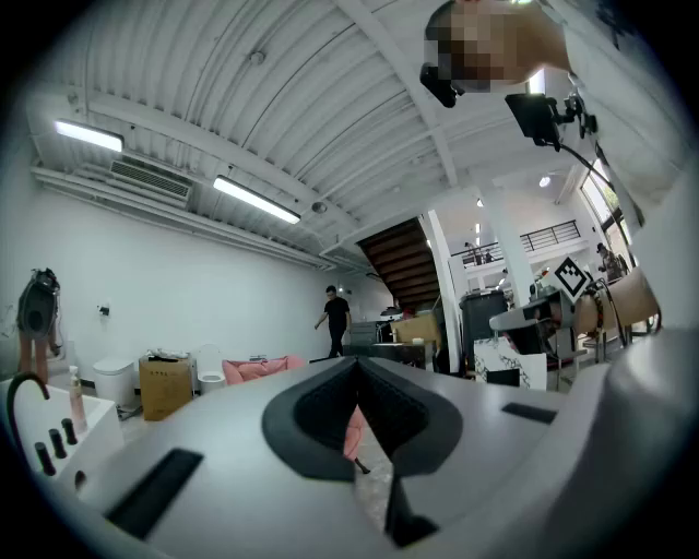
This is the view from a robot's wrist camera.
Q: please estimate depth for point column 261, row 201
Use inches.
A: 68.6in
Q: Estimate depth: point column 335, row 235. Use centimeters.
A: 327.1cm
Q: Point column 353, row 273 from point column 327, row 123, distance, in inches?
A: 161.5in
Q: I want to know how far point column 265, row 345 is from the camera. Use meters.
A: 2.637m
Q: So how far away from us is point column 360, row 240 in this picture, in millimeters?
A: 3188mm
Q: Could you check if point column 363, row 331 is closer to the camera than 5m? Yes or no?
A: yes
